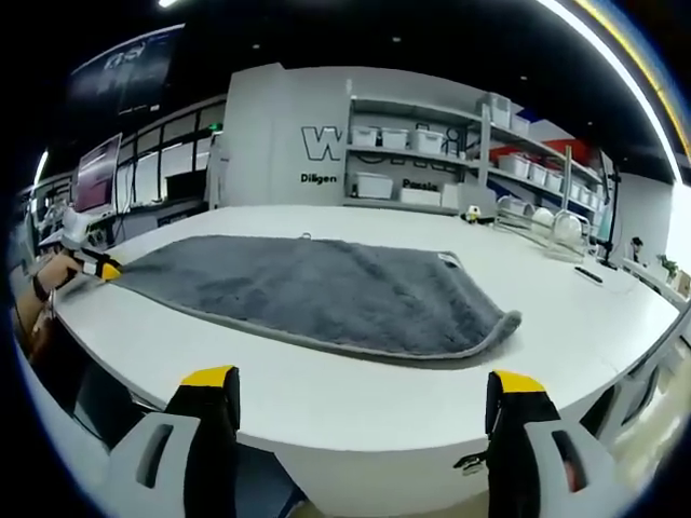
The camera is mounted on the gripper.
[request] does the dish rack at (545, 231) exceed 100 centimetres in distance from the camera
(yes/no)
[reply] No
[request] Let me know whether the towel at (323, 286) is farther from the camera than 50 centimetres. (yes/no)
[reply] No
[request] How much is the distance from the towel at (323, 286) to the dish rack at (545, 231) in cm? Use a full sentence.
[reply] The real-world distance between the towel at (323, 286) and the dish rack at (545, 231) is approximately 79.2 centimetres.
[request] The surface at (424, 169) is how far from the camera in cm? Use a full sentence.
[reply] From the lens, the surface at (424, 169) is about 263.3 centimetres away.
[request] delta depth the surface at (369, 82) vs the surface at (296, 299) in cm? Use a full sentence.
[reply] Seen from the camera, the surface at (369, 82) lies further off than the surface at (296, 299) by about 195.1 centimetres.
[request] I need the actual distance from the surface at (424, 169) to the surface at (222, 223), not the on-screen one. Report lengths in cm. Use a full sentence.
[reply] The surface at (424, 169) and the surface at (222, 223) sit about 258.0 centimetres from each other.
